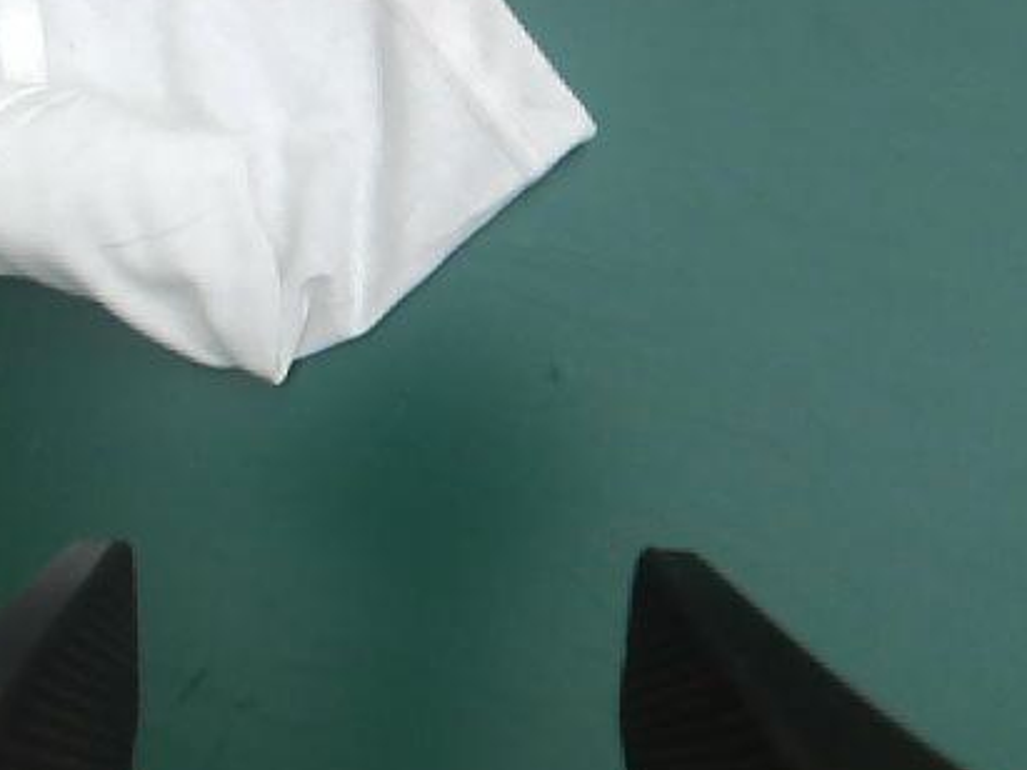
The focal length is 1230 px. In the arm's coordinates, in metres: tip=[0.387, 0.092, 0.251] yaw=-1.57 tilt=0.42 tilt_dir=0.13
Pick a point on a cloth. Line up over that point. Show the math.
Cloth: pixel (116, 36)
Where the gripper would land: (410, 484)
Error right in the image ~ -0.072 m
Error up in the image ~ 0.106 m
Image right, in the arm's axes = (cos(yaw), sin(yaw)) = (cos(-1.57), sin(-1.57)) = (0.001, -1.000)
Image up, in the arm's axes = (-sin(yaw), cos(yaw)) = (1.000, 0.001)
Move = error right * image right + error up * image up = -0.072 * (0.001, -1.000) + 0.106 * (1.000, 0.001) = (0.106, 0.072) m
Target = tip + move = (0.387, 0.092) + (0.106, 0.072) = (0.493, 0.164) m
Distance to move = sqrt(0.106**2 + 0.072**2) = 0.128 m
Lined up to begin with (within 0.02 m)? 0.128 >= 0.02, so no
